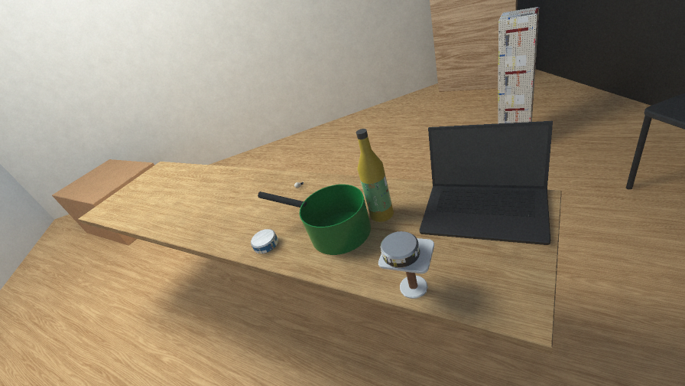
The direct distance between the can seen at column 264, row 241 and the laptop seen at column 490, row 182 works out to 729 mm.
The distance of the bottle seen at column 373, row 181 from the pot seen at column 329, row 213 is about 237 mm.
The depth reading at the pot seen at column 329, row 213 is 1166 mm.
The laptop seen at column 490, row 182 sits 1059 mm from the camera.
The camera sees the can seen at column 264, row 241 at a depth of 1104 mm.
